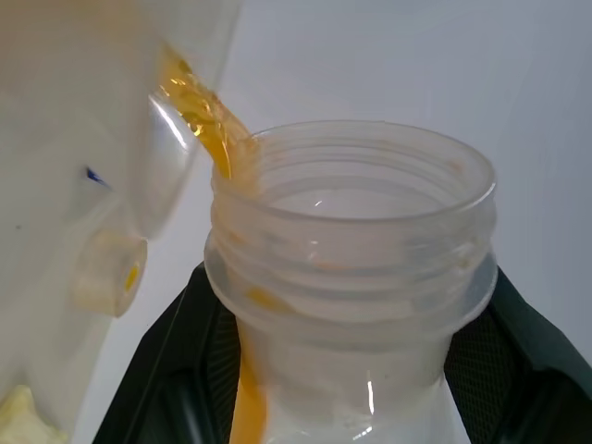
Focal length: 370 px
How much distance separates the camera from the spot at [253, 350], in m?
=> approx. 0.073 m
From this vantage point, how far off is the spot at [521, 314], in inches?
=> approx. 2.6 in
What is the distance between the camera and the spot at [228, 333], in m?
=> approx. 0.070 m
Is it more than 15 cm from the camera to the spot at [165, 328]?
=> no
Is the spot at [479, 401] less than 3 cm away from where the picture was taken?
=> no
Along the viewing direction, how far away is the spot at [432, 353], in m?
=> approx. 0.073 m
